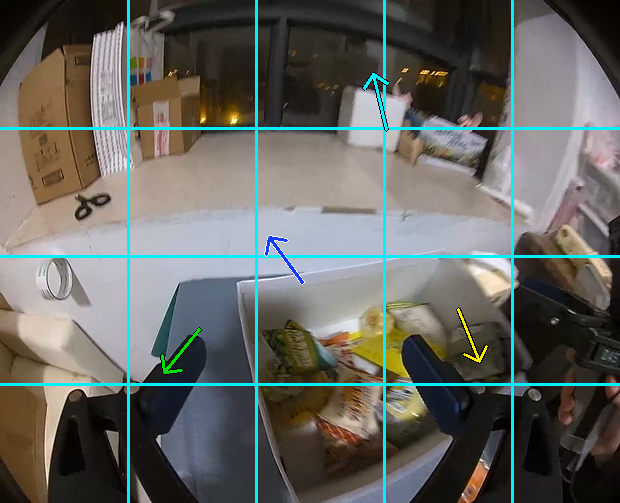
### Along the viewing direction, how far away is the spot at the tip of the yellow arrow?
8.0 inches.

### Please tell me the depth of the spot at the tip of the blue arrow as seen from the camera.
13.5 inches.

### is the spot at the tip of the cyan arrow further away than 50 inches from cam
No.

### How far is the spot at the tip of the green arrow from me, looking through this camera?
2.8 inches.

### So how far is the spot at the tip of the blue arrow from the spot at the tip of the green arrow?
11.2 inches.

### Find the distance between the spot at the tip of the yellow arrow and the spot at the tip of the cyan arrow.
34.6 inches.

